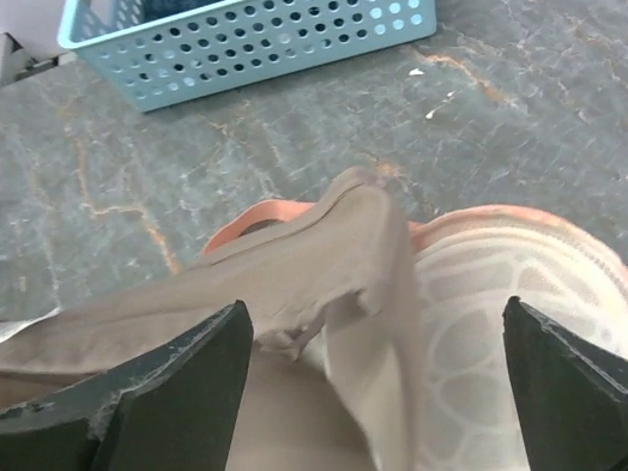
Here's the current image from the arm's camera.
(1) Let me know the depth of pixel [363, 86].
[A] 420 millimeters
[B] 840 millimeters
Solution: [A]
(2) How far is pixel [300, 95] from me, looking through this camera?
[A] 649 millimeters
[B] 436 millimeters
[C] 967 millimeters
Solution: [B]
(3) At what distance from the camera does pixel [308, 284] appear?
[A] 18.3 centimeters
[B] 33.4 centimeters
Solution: [A]
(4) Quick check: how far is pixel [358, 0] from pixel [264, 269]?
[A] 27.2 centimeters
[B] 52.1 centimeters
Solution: [A]
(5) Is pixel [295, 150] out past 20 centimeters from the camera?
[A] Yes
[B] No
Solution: [A]
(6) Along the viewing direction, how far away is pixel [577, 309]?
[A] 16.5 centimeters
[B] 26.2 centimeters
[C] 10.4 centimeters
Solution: [B]
